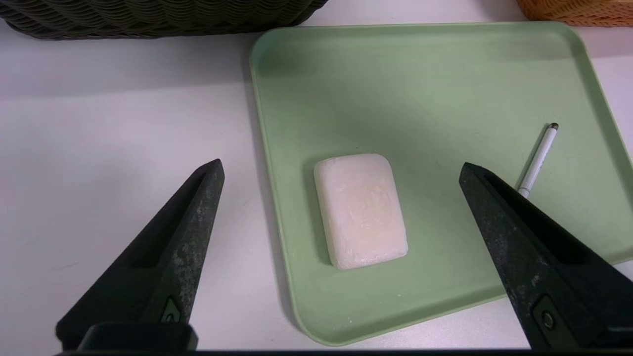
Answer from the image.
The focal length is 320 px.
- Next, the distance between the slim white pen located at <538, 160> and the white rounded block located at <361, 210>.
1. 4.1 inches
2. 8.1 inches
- 2
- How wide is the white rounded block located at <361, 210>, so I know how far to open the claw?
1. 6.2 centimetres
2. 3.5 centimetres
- 1
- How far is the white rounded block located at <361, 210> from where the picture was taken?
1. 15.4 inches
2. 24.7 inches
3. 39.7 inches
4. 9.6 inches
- 4
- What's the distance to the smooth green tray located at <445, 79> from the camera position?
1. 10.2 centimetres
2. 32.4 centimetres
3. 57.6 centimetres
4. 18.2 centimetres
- 2
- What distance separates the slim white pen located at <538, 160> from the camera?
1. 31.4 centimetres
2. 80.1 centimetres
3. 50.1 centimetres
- 1
